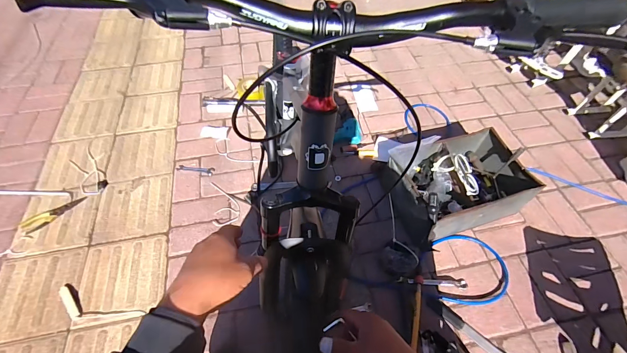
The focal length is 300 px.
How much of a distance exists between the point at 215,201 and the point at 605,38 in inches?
40.27

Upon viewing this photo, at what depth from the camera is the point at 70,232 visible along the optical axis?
3.202 ft

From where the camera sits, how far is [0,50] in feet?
4.81

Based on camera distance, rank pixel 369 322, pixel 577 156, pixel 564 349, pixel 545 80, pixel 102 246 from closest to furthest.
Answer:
1. pixel 369 322
2. pixel 564 349
3. pixel 102 246
4. pixel 577 156
5. pixel 545 80

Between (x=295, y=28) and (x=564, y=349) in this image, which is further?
(x=564, y=349)

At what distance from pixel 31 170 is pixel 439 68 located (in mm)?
1774

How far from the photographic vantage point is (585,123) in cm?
129.7

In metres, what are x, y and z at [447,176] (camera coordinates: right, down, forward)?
(0.447, -0.001, 1.014)

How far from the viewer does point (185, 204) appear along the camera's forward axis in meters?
1.06

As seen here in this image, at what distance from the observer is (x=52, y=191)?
3.476 ft

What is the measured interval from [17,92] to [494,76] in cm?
218.1

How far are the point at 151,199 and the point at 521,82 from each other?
168.7 centimetres

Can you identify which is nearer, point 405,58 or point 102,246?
point 102,246

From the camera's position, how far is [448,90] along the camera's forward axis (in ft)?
4.61

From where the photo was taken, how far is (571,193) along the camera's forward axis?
1.10m

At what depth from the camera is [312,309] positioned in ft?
1.49

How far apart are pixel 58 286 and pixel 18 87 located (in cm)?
100.4

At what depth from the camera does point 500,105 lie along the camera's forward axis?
1.36 m

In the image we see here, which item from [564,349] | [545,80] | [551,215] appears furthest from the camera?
[545,80]

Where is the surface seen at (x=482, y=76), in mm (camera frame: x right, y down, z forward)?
(827, -491, 1488)

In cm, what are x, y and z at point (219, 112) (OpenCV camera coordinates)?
(-40.3, -27.5, 130.0)

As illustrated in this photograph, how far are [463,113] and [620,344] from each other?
2.973 feet
